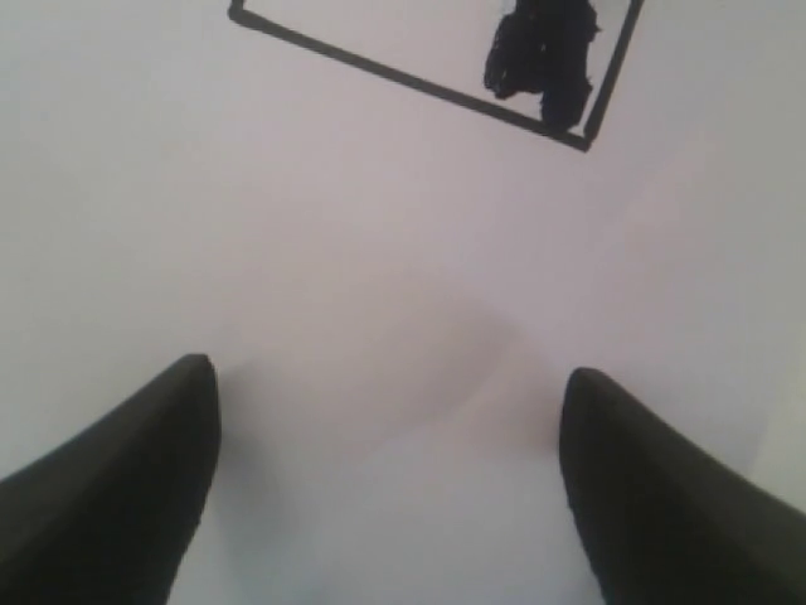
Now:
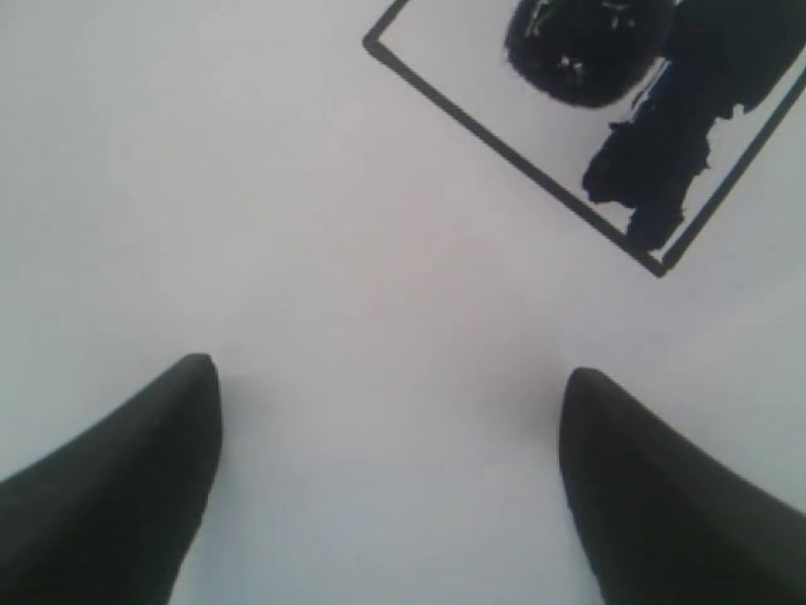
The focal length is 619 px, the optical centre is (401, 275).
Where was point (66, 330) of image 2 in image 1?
out of view
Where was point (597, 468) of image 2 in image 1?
on the gripper
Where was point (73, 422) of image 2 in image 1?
out of view
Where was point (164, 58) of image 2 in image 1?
out of view
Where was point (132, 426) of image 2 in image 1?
on the gripper
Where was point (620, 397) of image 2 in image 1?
on the gripper
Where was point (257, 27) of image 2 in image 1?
out of view
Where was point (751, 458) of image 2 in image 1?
[574, 340]
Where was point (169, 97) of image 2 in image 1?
out of view
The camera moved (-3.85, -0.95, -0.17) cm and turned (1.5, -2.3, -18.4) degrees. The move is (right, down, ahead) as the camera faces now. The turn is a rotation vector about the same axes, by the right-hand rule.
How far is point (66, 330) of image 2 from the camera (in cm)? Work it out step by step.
Same point in image 1: out of view, so can't triangulate
Depth by eye ≈ 13.0 cm
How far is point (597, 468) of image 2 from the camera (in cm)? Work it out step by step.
Same point in image 1: it moves with the camera, so can't triangulate
Depth by eye ≈ 10.3 cm
